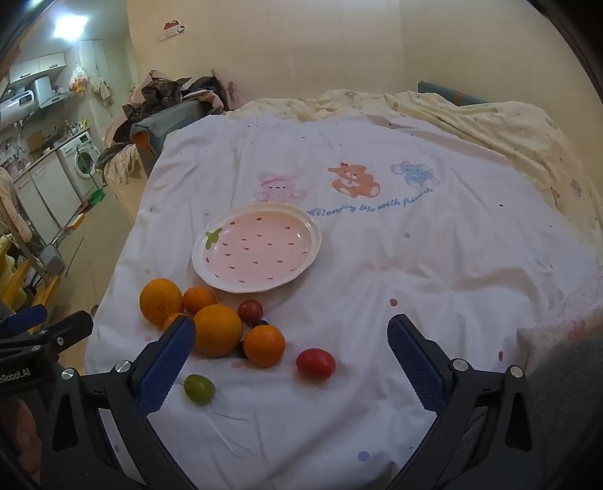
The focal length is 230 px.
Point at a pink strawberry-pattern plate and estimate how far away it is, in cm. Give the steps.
Pixel: (302, 226)
Opposite edges: (196, 272), (315, 224)
Span in the image = √((315 - 196)² + (272 - 224)²) = 128 px
Actual span ≈ 19.5 cm
Distance = focal length × actual span / span in the image = 230 × 19.5 / 128 = 35.0 cm
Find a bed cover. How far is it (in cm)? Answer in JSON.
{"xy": [415, 283], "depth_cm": 28.1}
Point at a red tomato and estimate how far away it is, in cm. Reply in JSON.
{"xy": [316, 363], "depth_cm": 19.6}
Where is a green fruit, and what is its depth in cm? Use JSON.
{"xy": [199, 388], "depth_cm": 18.2}
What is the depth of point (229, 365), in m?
0.221
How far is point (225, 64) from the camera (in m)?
1.222
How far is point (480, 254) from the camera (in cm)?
27.5
